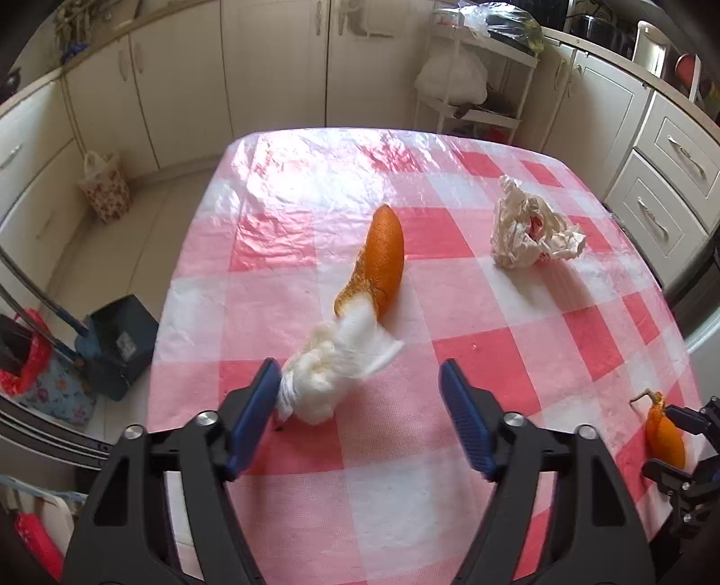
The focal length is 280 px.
* **more distant of point (280,357) / point (354,478):** point (280,357)
* **lens-to-point (592,344) distance (inches):** 5.8
* **estimated depth of point (287,356) (inches):** 5.1
* **point (459,405)-point (320,162) closer to camera:** point (459,405)
* **point (354,478) ↔ point (287,356) distance (inches):** 2.6
* **spatial distance point (320,162) to point (592,344) (inches):** 10.9
* **point (280,357) ↔ point (443,366) distance (inches):** 3.0
* **point (443,366) depth from viewpoint (inches):** 4.3
